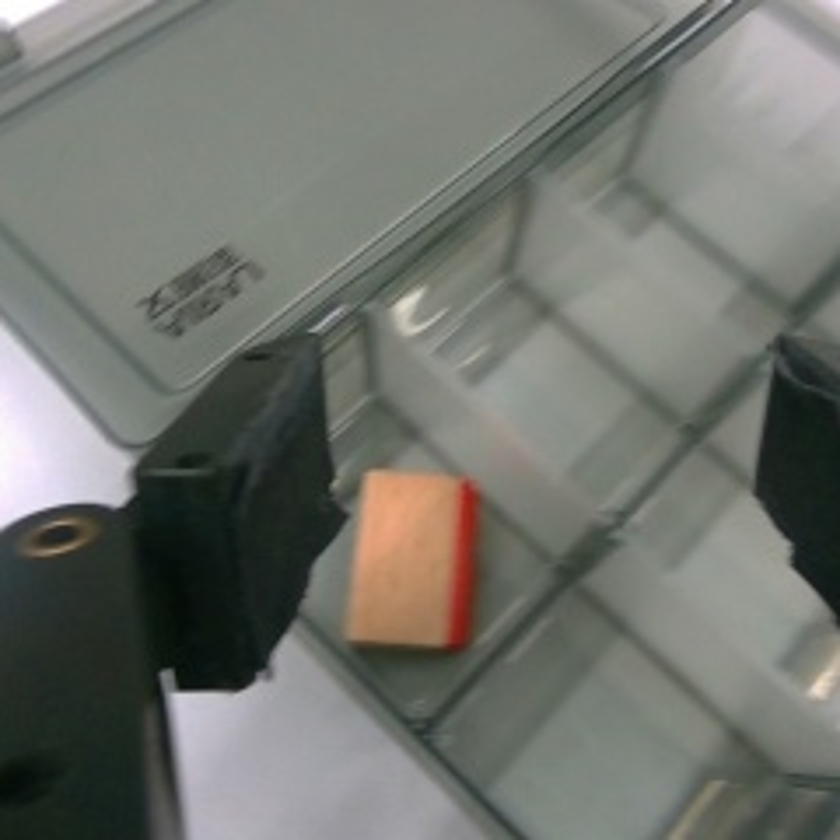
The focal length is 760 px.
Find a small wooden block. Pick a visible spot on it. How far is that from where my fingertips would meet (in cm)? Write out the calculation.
Where the fingertips would meet: pixel (562, 463), depth ≈ 11.2 cm
Small wooden block: pixel (418, 509), depth ≈ 15.7 cm
Forward = object depth − fingertip depth = 15.7 − 11.2 = 4.5 cm
Right of the fingertips ≈ -2.5 cm
Down from the fingertips ≈ 1.2 cm
Distance = √(forward² + right² + down²) = √(4.5² + (-2.5)² + 1.2²) = 5.3 cm
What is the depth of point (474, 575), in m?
0.164
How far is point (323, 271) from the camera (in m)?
0.181
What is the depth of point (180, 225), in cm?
18.8
